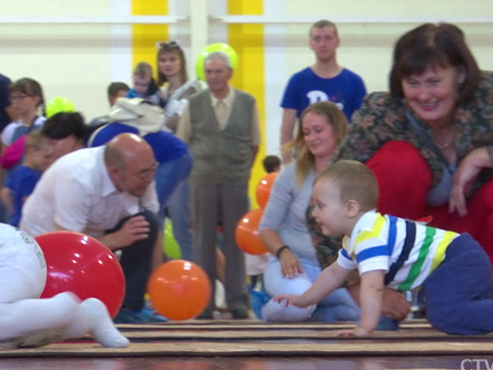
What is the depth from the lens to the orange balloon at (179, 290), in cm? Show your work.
Edges: (147, 290), (211, 290)
Real size parallel to the image plane: about 26.6 cm
Size in the image = 211 - 147 = 64 px
Focal length: about 2040 px
Depth = focal length * real size / size in the image = 2040 * 26.6 / 64 = 847.9 cm
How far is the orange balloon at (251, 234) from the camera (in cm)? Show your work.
Edges: (251, 210), (256, 255)
Real size parallel to the image plane: about 23.0 cm
Size in the image = sqrt((256 - 251)^2 + (255 - 210)^2) = 45 px
Depth = focal length * real size / size in the image = 2040 * 23.0 / 45 = 1042.7 cm
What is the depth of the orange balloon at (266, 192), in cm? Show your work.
Edges: (273, 172), (259, 208)
Real size parallel to the image plane: about 21.0 cm
Size in the image = sqrt((273 - 259)^2 + (208 - 172)^2) = 39 px
Depth = focal length * real size / size in the image = 2040 * 21.0 / 39 = 1098.5 cm
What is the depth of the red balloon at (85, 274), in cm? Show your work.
Edges: (41, 294), (125, 294)
Real size parallel to the image plane: about 24.7 cm
Size in the image = 125 - 41 = 84 px
Depth = focal length * real size / size in the image = 2040 * 24.7 / 84 = 599.9 cm
